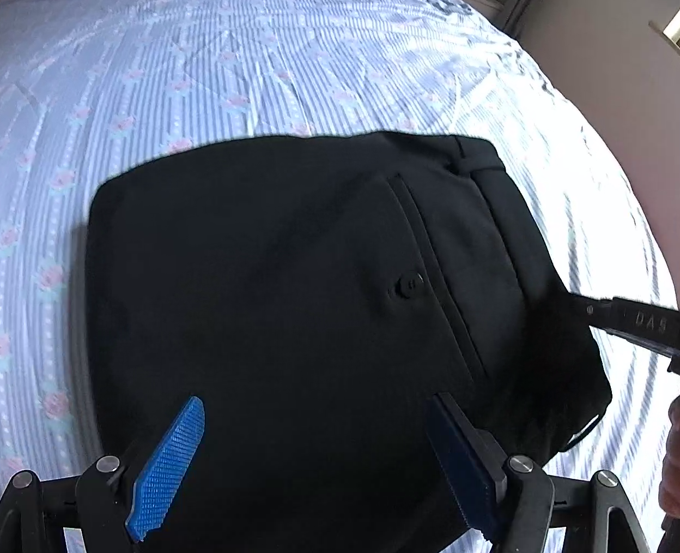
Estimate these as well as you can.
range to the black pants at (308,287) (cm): 17.4
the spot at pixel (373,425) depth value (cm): 15.5
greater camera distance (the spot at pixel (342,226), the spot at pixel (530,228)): spot at pixel (530,228)
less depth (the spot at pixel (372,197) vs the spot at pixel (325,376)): spot at pixel (325,376)
